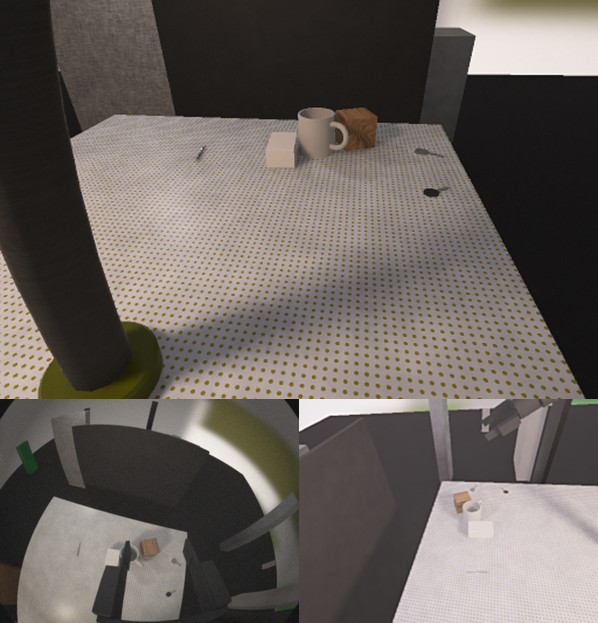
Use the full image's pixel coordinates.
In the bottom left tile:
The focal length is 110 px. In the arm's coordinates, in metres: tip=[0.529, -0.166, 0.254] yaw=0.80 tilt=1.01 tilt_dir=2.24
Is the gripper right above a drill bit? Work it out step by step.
Drill bit: pixel (78, 549)
Going straight down, the gripper lands at: (135, 565)
Offset right in the image ~ -0.254 m
Offset up in the image ~ 0.038 m
Image right, in the arm's axes = (cos(yaw), sin(yaw)) = (cos(0.80), sin(0.80)) = (0.697, 0.717)
Image up, in the arm's axes = (-sin(yaw), cos(yaw)) = (-0.717, 0.697)
Move = offset right * image right + offset up * image up = -0.254 * (0.697, 0.717) + 0.038 * (-0.717, 0.697) = (-0.204, -0.156) m
Target = tip + move = (0.529, -0.166) + (-0.204, -0.156) = (0.325, -0.322) m
Distance to move = sqrt((-0.204)**2 + (-0.156)**2) = 0.257 m
Lined up (within 0.02 m)? 0.257 >= 0.02, so no
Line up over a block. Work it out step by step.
Block: pixel (149, 547)
Going straight down, the gripper lands at: (135, 565)
Offset right in the image ~ 0.046 m
Offset up in the image ~ 0.067 m
Image right, in the arm's axes = (cos(yaw), sin(yaw)) = (cos(0.80), sin(0.80)) = (0.697, 0.717)
Image up, in the arm's axes = (-sin(yaw), cos(yaw)) = (-0.717, 0.697)
Move = offset right * image right + offset up * image up = 0.046 * (0.697, 0.717) + 0.067 * (-0.717, 0.697) = (-0.016, 0.080) m
Target = tip + move = (0.529, -0.166) + (-0.016, 0.080) = (0.513, -0.086) m
Distance to move = sqrt((-0.016)**2 + 0.080**2) = 0.082 m
Already lined up (within 0.02 m)? 0.082 >= 0.02, so no
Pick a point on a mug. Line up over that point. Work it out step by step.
Mug: pixel (133, 555)
Going straight down, the gripper lands at: (135, 565)
Offset right in the image ~ -0.009 m
Offset up in the image ~ 0.043 m
Image right, in the arm's axes = (cos(yaw), sin(yaw)) = (cos(0.80), sin(0.80)) = (0.697, 0.717)
Image up, in the arm's axes = (-sin(yaw), cos(yaw)) = (-0.717, 0.697)
Move = offset right * image right + offset up * image up = -0.009 * (0.697, 0.717) + 0.043 * (-0.717, 0.697) = (-0.037, 0.024) m
Target = tip + move = (0.529, -0.166) + (-0.037, 0.024) = (0.492, -0.142) m
Distance to move = sqrt((-0.037)**2 + 0.024**2) = 0.044 m
Already lined up (within 0.02 m)? 0.044 >= 0.02, so no
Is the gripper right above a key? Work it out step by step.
Key: pixel (174, 561)
Going straight down, the gripper lands at: (135, 565)
Offset right in the image ~ 0.176 m
Offset up in the image ~ 0.016 m
Image right, in the arm's axes = (cos(yaw), sin(yaw)) = (cos(0.80), sin(0.80)) = (0.697, 0.717)
Image up, in the arm's axes = (-sin(yaw), cos(yaw)) = (-0.717, 0.697)
Move = offset right * image right + offset up * image up = 0.176 * (0.697, 0.717) + 0.016 * (-0.717, 0.697) = (0.111, 0.137) m
Target = tip + move = (0.529, -0.166) + (0.111, 0.137) = (0.640, -0.029) m
Distance to move = sqrt(0.111**2 + 0.137**2) = 0.176 m
Lined up (within 0.02 m)? 0.176 >= 0.02, so no
